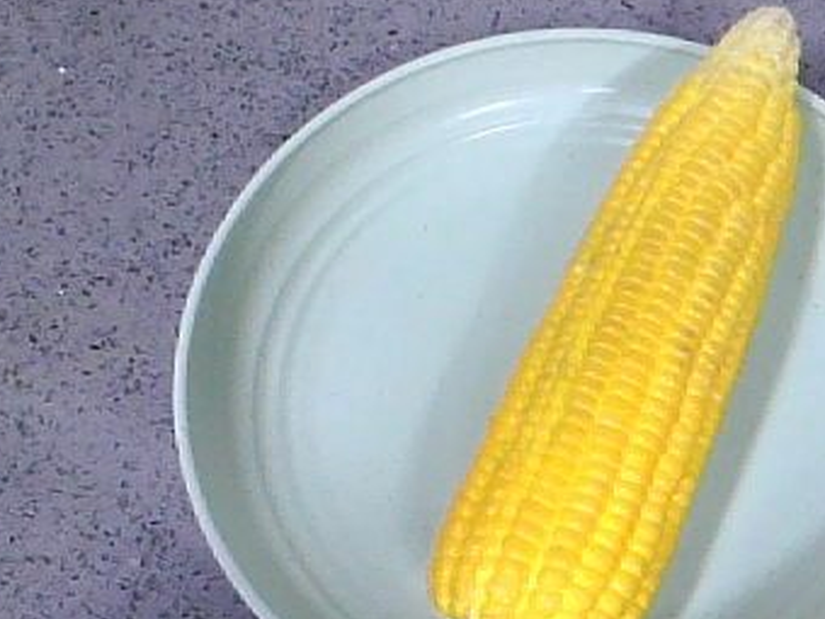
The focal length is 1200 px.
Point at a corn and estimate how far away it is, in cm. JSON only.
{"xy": [559, 540], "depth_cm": 25.2}
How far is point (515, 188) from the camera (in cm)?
33.5
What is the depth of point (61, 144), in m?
0.350
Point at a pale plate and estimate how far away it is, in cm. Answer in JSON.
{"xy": [374, 285], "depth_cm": 32.2}
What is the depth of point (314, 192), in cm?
32.2
